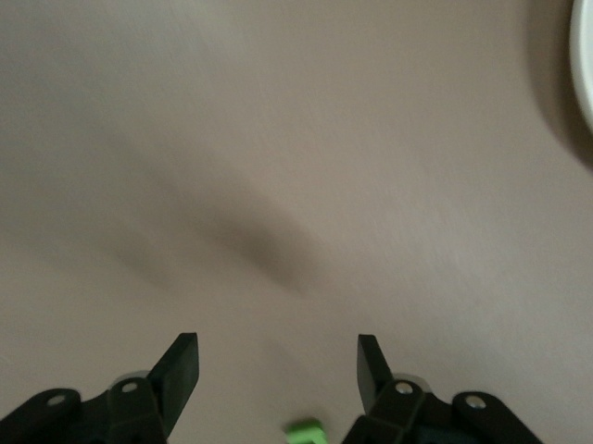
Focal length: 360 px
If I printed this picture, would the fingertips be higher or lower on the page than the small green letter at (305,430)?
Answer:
higher
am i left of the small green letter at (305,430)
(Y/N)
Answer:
Y
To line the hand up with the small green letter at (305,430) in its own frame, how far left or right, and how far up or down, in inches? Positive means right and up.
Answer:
[0.6, -3.0]
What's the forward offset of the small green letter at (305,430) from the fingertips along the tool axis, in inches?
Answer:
2.3
